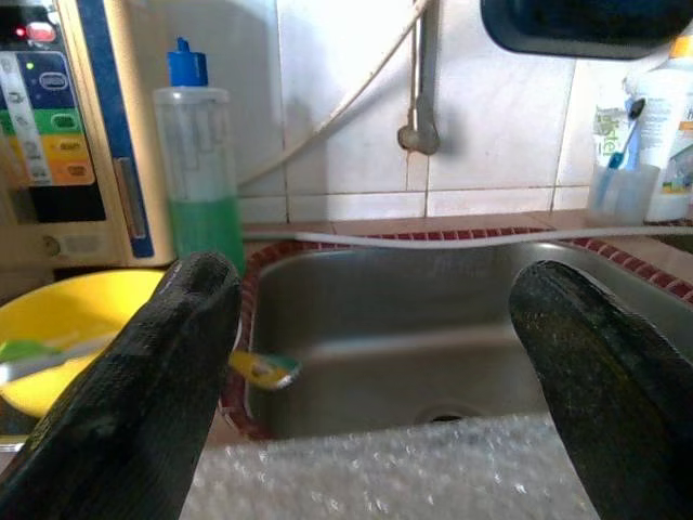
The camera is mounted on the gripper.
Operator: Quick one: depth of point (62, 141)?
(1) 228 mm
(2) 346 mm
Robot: 2
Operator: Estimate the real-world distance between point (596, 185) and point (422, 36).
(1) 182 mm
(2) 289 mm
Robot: 2
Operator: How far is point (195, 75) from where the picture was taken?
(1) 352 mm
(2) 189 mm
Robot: 1
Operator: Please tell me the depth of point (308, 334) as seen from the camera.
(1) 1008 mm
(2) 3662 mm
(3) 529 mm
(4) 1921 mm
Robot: 3
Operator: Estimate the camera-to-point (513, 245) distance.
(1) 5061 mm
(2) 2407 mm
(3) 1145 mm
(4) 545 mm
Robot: 4
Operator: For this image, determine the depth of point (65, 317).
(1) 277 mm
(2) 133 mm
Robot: 1
